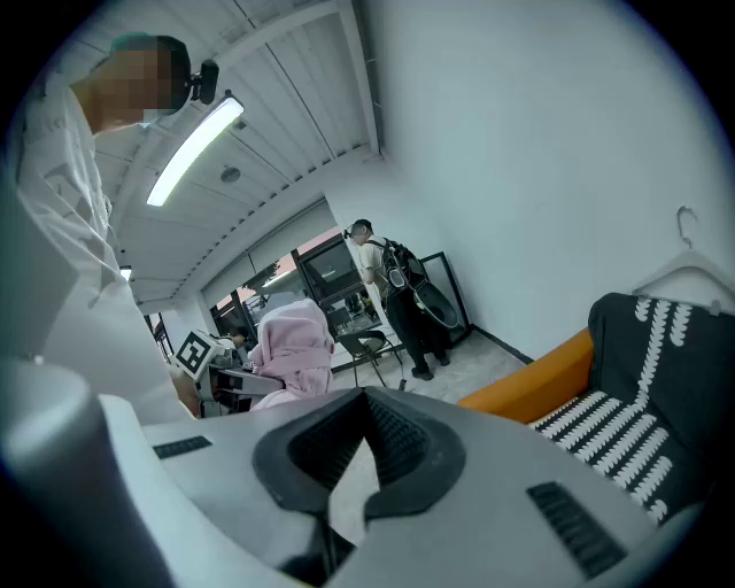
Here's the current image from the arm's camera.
From the viewpoint of this photo, point column 215, row 218 is 6.3 feet away.
The camera sees the pink cloth at column 293, row 343 at a depth of 0.8 feet.
Comparing how far point column 457, row 167 and point column 478, row 326 are from the camera, the farther is point column 478, row 326.
Between point column 456, row 227 and point column 445, row 415, the nearer to the camera turns out to be point column 445, row 415.
